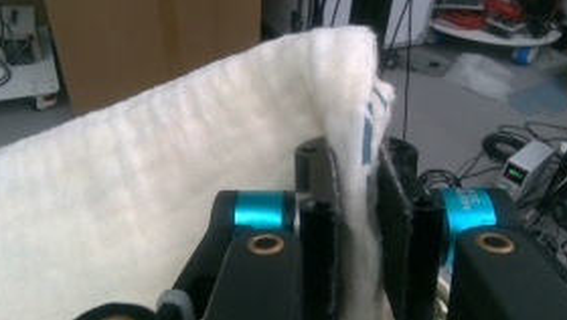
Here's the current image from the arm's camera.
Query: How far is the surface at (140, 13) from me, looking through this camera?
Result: Roughly 155 centimetres.
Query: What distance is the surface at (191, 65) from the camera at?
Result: 176 centimetres, roughly.
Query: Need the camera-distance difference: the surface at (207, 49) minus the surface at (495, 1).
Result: Something like -69 centimetres.
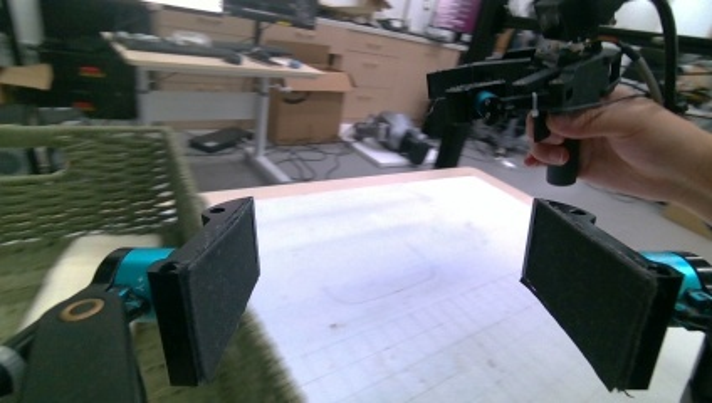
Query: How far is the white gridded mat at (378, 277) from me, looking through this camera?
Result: Roughly 41 centimetres.
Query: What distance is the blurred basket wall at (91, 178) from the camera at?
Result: 35 centimetres, roughly.
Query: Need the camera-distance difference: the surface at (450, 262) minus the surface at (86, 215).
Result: Something like 10 centimetres.
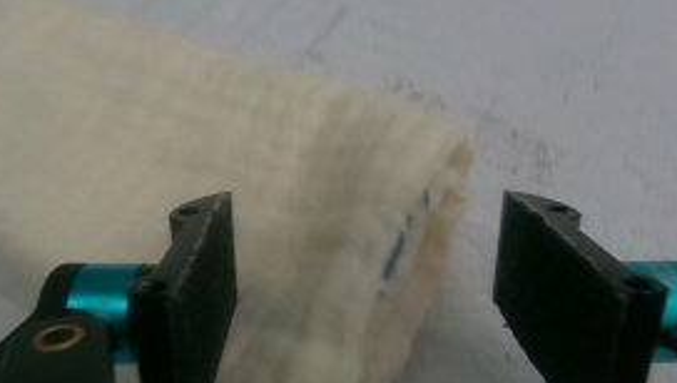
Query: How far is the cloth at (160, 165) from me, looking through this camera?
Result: Roughly 11 centimetres.
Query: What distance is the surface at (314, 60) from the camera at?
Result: 16 centimetres, roughly.
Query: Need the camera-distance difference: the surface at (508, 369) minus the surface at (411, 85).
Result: Something like -4 centimetres.
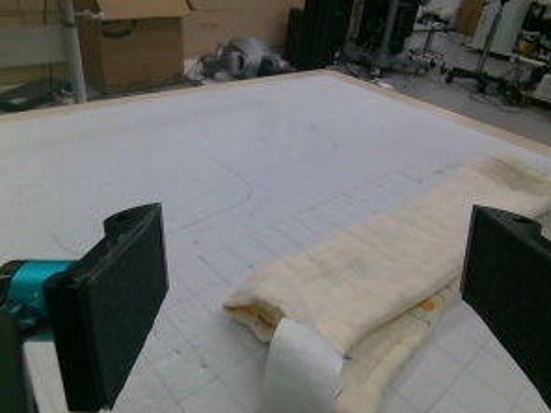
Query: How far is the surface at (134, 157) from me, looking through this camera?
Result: Roughly 34 centimetres.
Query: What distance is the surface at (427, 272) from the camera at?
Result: 22 centimetres, roughly.
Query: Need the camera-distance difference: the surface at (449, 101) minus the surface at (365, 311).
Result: Something like 271 centimetres.
